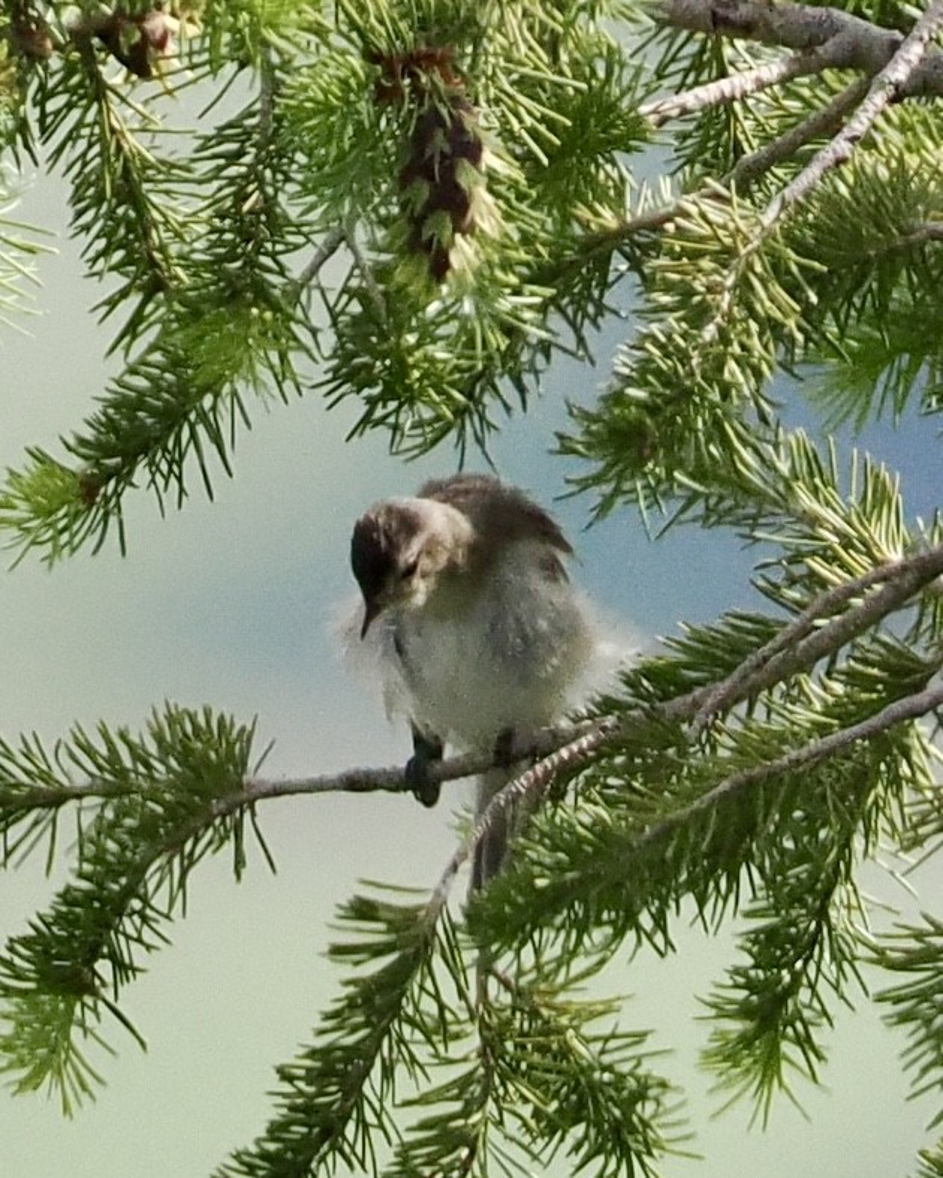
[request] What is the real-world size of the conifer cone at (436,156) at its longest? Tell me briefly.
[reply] around 2.4 in
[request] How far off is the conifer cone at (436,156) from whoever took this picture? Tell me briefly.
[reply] Approximately 27.8 in.
